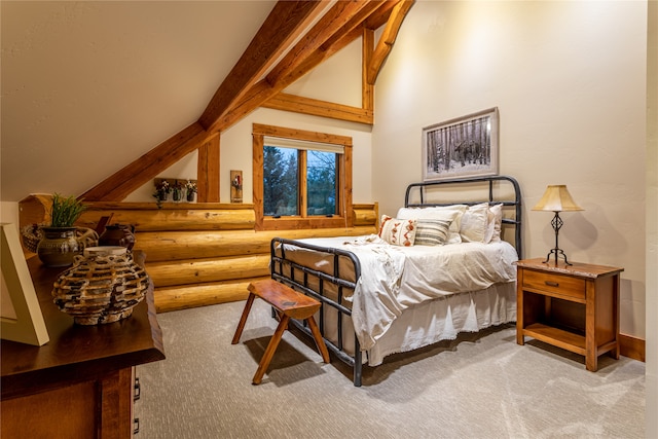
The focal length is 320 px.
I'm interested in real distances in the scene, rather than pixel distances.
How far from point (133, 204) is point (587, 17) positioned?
4.77 metres

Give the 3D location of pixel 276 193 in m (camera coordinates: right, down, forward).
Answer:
(-0.78, -0.38, 4.79)

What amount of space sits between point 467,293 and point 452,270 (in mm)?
352

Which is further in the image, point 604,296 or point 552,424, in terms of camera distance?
point 604,296

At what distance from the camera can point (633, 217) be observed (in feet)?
8.33

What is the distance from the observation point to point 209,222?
402 cm

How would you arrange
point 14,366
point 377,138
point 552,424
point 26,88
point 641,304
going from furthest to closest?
1. point 377,138
2. point 641,304
3. point 552,424
4. point 26,88
5. point 14,366

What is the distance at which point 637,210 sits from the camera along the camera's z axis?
99.3 inches

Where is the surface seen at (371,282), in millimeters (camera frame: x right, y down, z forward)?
(275, 404, 2090)

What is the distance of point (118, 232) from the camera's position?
79.0 inches

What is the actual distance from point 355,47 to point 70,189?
4.49m

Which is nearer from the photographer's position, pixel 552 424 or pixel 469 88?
pixel 552 424

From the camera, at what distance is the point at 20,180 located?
84.7 inches

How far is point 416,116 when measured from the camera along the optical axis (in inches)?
181

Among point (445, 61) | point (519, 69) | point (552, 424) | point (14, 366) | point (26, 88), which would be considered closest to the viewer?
point (14, 366)

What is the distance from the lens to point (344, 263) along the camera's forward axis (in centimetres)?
224

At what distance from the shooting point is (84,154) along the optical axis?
96.4 inches

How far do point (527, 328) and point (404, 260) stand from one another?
136 cm

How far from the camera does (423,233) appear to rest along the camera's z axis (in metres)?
3.17

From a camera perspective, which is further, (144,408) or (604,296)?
(604,296)

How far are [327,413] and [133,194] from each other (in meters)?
3.31

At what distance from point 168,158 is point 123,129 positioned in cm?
123

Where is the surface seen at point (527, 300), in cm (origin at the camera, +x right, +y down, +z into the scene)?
(172, 70, 281)
